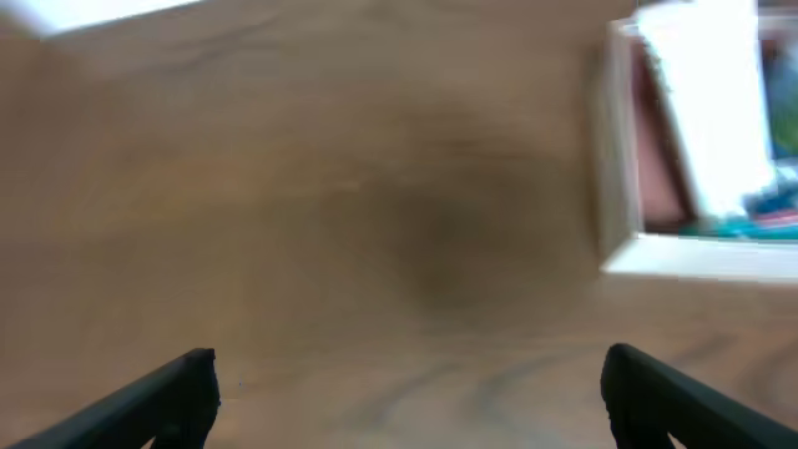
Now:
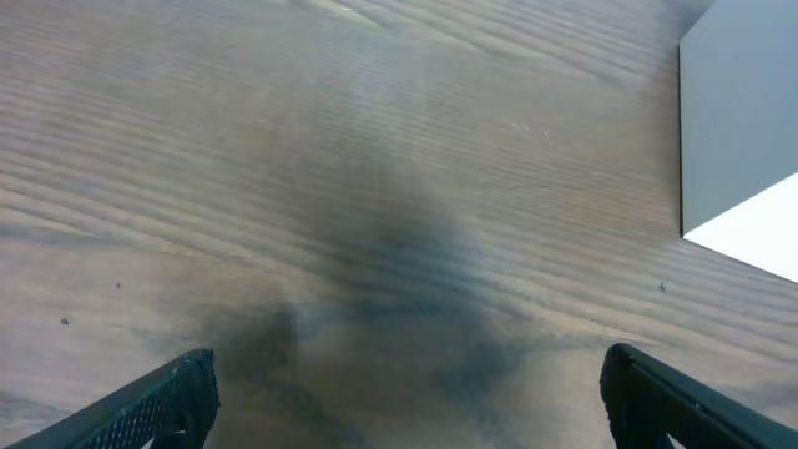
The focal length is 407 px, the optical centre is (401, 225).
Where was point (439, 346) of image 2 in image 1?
[459, 388]
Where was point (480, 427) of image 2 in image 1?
[489, 425]
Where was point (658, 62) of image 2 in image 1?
[575, 123]
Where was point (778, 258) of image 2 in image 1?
[665, 270]
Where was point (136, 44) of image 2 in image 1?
[258, 265]
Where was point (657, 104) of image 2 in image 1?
[576, 165]
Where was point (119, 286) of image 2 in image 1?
[304, 401]
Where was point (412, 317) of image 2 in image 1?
[441, 377]
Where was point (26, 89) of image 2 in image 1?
[225, 313]
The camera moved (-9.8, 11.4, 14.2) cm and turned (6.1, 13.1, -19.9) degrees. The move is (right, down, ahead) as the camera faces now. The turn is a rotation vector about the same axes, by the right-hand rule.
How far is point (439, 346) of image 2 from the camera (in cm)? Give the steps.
Same point in image 1: (459, 388)
Lens distortion: small
With the camera's turn undone = (459, 388) rotated by (-6.1, -13.1, 19.9) degrees = (297, 436)
Shift in x = 297 - 439 = -142 px
Pixels from centre = 297 - 401 = -104 px
Depth = (focal length * move right - pixels from centre * move ahead) / shift = (407 * (-9.8) - (-104) * 14.2) / (-142) = (-3988.6 - (-1476.8)) / (-142) = -2511.8 / (-142) = 17.7 cm
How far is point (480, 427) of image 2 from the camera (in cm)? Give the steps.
Same point in image 1: (489, 425)
Lens distortion: small
With the camera's turn undone = (489, 425) rotated by (-6.1, -13.1, 19.9) degrees = (314, 484)
Shift in x = 314 - 480 = -166 px
Pixels from centre = 314 - 401 = -87 px
Depth = (focal length * move right - pixels from centre * move ahead) / shift = (407 * (-9.8) - (-87) * 14.2) / (-166) = (-3988.6 - (-1235.4)) / (-166) = -2753.2 / (-166) = 16.6 cm
